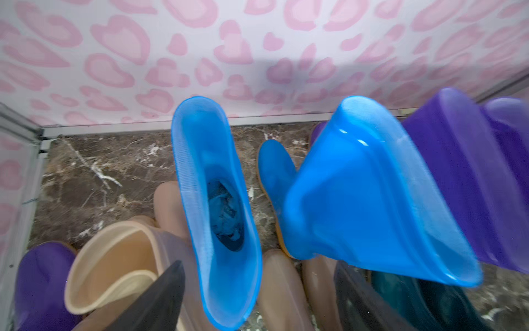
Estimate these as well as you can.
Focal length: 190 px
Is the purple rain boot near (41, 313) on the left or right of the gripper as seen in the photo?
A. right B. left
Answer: B. left
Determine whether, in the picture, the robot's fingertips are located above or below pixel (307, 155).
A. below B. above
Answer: A. below
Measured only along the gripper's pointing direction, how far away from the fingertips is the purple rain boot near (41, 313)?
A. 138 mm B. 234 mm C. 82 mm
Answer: C. 82 mm
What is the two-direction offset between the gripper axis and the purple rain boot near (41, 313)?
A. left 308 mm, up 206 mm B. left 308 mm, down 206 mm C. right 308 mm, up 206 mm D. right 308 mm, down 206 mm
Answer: B. left 308 mm, down 206 mm
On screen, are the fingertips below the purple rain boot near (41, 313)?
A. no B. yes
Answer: A. no
